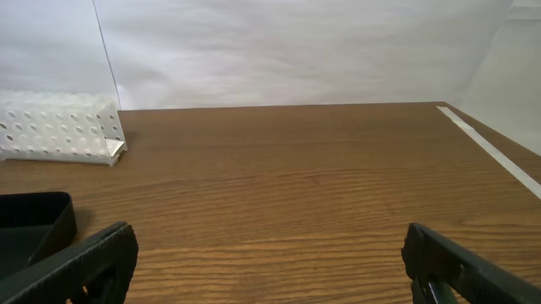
left or right of the jaws: the black tray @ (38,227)
Tell me briefly. From what I can see, left.
How far must the end effector move forward until its tips are level with the white rack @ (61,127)? Tell me briefly. Roughly 10.9 inches ahead of the tips.
3 inches forward along the gripper axis — would that still leave it short of the black tray? (Y/N) Y.
